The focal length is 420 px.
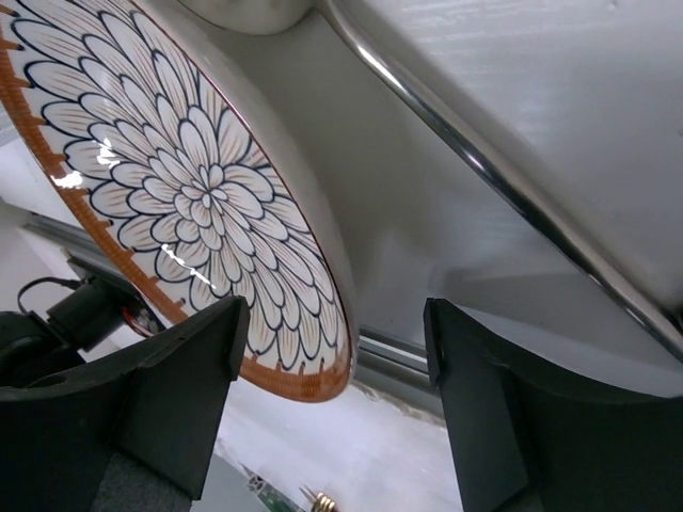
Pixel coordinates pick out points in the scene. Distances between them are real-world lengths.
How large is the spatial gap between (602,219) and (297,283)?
0.429ft

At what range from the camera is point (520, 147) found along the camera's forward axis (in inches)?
3.96

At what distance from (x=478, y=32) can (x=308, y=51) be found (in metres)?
0.051

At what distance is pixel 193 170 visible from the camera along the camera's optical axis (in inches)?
7.53

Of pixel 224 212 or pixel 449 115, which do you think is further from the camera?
pixel 224 212

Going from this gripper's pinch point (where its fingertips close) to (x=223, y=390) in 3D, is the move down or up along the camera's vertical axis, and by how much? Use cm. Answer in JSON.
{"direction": "down", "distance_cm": 2.4}

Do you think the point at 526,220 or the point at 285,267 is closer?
the point at 526,220

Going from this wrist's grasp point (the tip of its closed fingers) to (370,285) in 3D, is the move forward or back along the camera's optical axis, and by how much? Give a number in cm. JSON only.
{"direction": "forward", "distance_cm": 2.6}

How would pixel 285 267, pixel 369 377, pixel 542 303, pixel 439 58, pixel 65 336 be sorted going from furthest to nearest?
pixel 65 336
pixel 369 377
pixel 285 267
pixel 542 303
pixel 439 58

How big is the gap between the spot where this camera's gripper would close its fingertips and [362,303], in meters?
0.040

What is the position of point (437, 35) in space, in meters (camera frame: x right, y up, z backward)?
(0.020, 0.050, -0.096)

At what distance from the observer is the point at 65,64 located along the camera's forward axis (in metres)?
0.178

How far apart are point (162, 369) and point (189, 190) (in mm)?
135

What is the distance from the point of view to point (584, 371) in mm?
133

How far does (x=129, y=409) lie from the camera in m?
0.077

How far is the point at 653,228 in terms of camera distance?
0.094 meters

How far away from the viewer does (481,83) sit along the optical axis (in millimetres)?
97

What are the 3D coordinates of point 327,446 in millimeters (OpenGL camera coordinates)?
(-20, -162, -350)

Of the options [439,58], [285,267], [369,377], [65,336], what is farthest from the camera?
[65,336]

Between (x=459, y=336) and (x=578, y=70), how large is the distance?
68mm

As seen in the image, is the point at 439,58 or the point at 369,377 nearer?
the point at 439,58

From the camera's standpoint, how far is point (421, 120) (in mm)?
112

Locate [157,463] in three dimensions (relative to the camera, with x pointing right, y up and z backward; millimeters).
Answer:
(-41, -45, -88)

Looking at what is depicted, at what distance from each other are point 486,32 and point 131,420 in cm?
10.7

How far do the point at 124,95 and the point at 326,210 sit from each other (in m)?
0.131

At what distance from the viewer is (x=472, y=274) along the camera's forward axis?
0.136 metres

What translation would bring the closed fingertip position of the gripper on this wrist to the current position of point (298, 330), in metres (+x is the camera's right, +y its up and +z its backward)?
(-0.020, -0.019, -0.056)
